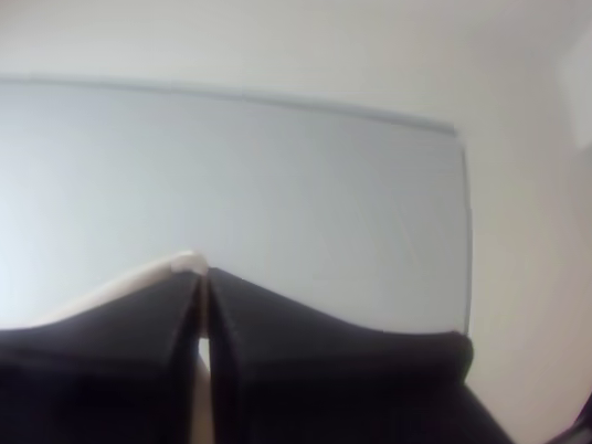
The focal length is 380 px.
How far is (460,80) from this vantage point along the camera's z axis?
1022mm

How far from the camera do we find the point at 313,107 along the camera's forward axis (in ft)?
2.99

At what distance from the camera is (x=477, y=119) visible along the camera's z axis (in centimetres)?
99.9

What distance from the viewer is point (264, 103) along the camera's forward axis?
2.937 ft

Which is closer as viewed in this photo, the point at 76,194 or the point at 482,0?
the point at 76,194

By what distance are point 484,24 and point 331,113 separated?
0.67 metres

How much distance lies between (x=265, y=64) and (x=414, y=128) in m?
0.42

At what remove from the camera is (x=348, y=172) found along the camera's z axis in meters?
0.89

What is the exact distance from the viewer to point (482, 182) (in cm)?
95.1

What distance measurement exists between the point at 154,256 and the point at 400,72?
80.5 cm

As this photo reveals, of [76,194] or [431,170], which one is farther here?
[431,170]

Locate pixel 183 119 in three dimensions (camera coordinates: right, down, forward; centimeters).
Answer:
(-26.3, -24.3, 85.2)

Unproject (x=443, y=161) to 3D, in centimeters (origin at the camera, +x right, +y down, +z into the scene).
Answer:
(39.4, -14.5, 94.0)

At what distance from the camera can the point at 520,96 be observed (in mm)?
1065

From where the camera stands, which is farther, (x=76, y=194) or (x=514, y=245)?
(x=514, y=245)

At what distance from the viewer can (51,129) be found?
2.590ft

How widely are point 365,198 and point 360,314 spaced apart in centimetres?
26.2

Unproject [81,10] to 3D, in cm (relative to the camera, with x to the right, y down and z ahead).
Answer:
(-61.5, -63.1, 86.5)

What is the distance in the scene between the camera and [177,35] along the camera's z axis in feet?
2.92

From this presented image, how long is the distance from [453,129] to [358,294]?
0.52 m

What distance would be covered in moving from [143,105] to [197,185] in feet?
0.84
